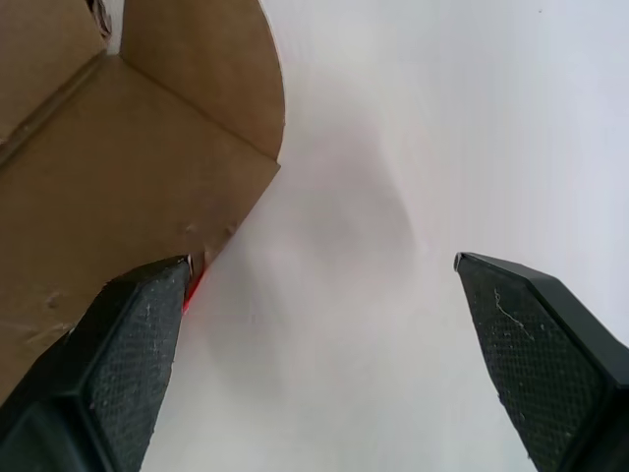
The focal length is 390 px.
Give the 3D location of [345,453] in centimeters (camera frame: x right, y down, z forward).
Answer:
(1.1, 6.6, 11.4)

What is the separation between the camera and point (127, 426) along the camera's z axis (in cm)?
6.5

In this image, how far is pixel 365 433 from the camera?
4.59 inches

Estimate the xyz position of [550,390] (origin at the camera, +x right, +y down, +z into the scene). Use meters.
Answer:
(0.042, 0.027, 0.065)

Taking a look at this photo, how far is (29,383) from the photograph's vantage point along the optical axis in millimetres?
56

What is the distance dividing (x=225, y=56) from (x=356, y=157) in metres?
0.055

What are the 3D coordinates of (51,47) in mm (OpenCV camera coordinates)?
(-66, -48, 101)

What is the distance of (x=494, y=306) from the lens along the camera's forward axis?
8.3 centimetres

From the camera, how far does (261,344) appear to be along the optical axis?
116 millimetres

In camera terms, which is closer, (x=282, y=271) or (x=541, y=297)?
(x=541, y=297)

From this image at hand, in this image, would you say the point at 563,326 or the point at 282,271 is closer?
the point at 563,326

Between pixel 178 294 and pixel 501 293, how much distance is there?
2.79 inches

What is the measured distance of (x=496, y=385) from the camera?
8.2cm

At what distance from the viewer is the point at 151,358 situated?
7.5cm

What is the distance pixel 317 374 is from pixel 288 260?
0.118 ft

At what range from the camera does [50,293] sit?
9.5cm

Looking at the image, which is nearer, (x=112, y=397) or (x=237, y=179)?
(x=112, y=397)

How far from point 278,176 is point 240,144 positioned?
0.016 m

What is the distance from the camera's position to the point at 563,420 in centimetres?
6.2

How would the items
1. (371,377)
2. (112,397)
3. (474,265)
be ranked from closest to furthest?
1. (112,397)
2. (474,265)
3. (371,377)

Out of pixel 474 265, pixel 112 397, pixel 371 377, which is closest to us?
pixel 112 397

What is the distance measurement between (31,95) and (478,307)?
12.8cm

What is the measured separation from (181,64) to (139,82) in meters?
0.019
